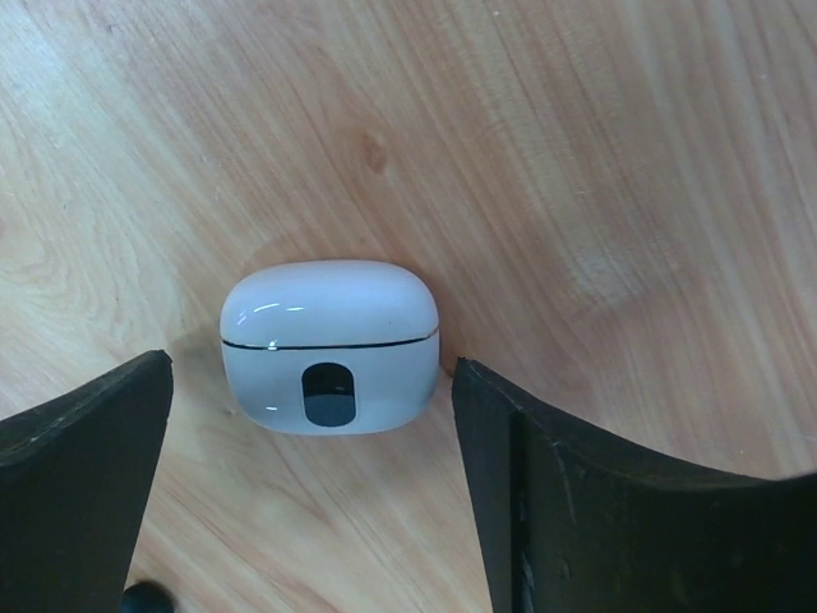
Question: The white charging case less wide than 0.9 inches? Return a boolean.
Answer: false

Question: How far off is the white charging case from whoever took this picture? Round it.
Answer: 5 inches

